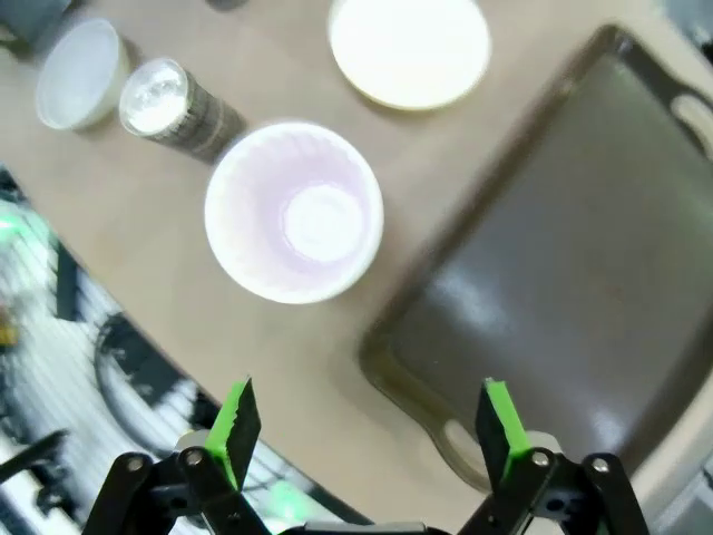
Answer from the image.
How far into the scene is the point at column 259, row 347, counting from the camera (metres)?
About 0.337 meters.
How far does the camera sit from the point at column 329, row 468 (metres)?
About 0.338 meters.
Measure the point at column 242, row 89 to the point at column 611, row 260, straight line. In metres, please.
About 0.356 meters.
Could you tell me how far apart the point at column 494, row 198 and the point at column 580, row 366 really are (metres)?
About 0.164 meters.
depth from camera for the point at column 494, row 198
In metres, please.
About 0.309 meters.
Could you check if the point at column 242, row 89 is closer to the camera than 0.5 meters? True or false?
True.
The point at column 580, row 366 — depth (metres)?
About 0.310 meters.
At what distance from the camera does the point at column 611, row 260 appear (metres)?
About 0.303 meters.
